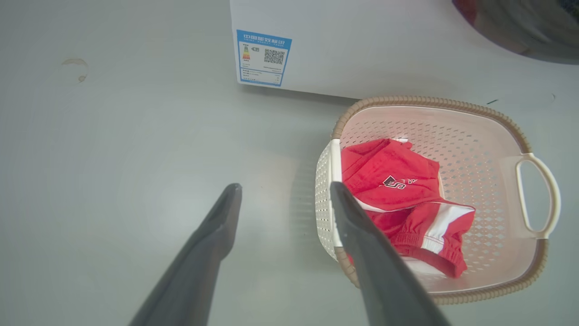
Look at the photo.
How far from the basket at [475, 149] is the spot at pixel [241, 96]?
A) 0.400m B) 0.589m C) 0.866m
A) 0.400m
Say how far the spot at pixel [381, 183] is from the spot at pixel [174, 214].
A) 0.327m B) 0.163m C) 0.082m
A) 0.327m
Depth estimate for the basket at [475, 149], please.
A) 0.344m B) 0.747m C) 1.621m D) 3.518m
A) 0.344m
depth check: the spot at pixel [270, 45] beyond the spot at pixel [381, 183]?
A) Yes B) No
B) No
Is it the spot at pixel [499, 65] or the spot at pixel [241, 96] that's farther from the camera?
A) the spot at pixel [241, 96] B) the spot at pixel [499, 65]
A) the spot at pixel [241, 96]
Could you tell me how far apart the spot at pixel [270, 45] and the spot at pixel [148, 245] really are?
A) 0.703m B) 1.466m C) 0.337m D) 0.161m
C) 0.337m
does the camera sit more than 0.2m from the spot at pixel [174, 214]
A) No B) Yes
B) Yes
